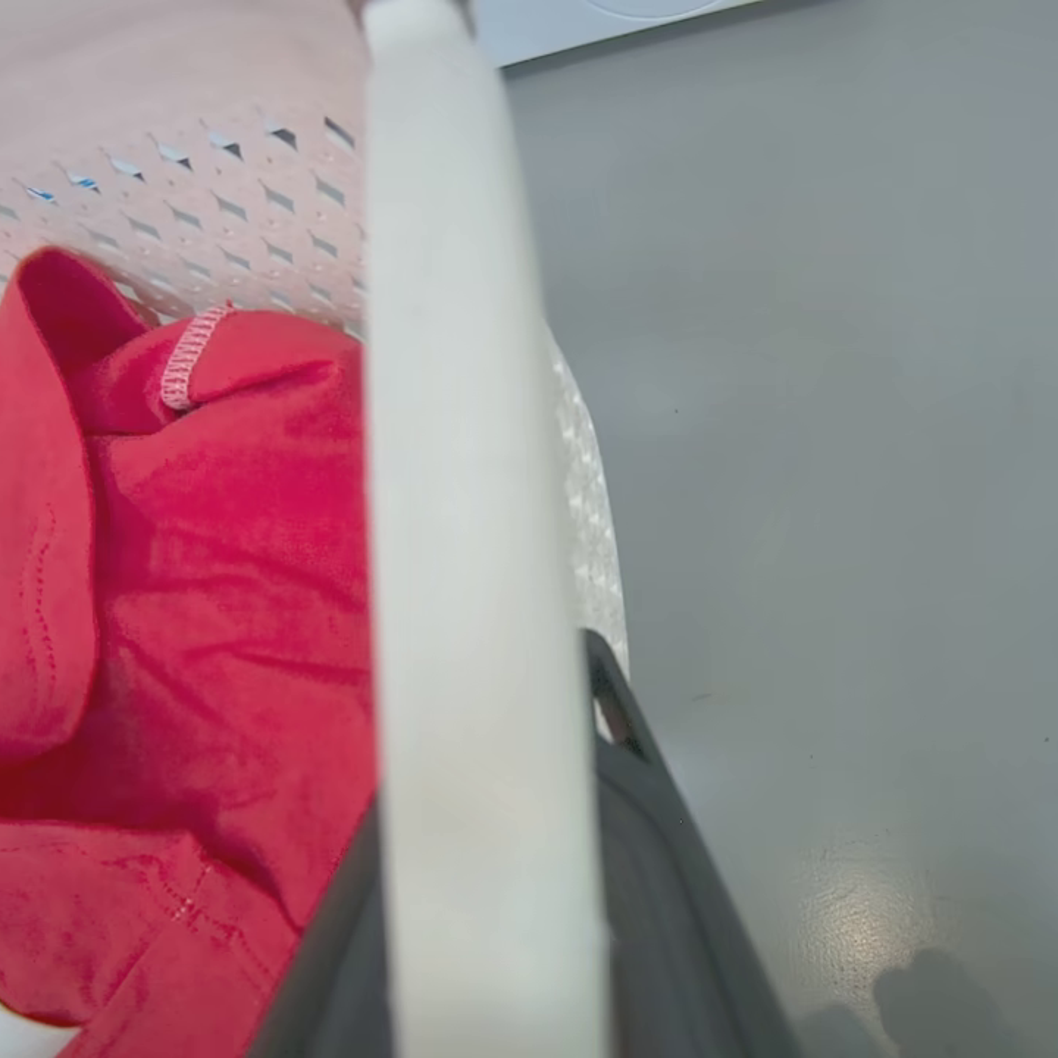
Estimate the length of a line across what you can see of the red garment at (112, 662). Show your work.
Real size ≈ 14.3 cm
Endpoints: (14, 1010), (198, 361)
Apparent size = √((198 - 14)² + (1010 - 361)²) = 675 px
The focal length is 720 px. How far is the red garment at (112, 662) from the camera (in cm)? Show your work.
Distance from the camera = focal length · real size / apparent size = 720 · 14.3 / 675 = 15.3 cm
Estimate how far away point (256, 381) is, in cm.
14.7
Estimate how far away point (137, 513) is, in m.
0.152
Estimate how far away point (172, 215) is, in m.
0.133
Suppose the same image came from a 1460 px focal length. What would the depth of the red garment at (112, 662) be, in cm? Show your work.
Distance from the camera = focal length · real size / apparent size = 1460 · 14.3 / 675 = 30.9 cm
